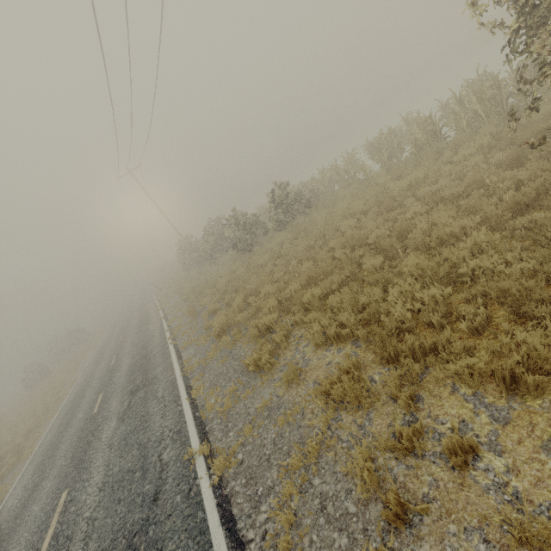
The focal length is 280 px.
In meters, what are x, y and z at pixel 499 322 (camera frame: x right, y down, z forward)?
(3.32, 0.69, 4.08)

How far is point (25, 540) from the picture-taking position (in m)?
6.45

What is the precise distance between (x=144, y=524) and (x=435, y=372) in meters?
5.29

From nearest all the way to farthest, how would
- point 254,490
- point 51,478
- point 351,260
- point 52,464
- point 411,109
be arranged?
point 254,490, point 351,260, point 51,478, point 52,464, point 411,109

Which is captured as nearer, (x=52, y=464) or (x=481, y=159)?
(x=481, y=159)

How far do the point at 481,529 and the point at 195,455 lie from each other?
15.0ft

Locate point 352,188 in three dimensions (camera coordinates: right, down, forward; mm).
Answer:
(3944, -4473, 14102)

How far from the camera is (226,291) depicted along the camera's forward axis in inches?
562

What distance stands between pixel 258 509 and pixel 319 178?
1730 cm

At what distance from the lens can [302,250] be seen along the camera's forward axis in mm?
11406

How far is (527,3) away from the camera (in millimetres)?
4793

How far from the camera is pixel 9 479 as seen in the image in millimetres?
11789

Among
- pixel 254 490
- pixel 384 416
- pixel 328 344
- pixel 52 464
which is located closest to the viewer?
pixel 384 416

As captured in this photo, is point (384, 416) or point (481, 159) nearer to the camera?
point (384, 416)

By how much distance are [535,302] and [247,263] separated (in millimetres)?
12072

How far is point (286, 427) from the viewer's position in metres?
4.71

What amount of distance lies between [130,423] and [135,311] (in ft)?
86.2

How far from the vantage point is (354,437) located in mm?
3824

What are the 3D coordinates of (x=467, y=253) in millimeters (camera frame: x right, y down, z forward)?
(3435, -392, 4918)

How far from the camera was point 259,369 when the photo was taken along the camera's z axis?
6559 mm

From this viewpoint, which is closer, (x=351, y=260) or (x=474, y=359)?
(x=474, y=359)

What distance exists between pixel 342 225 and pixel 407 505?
29.7 ft

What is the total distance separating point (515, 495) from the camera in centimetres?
247
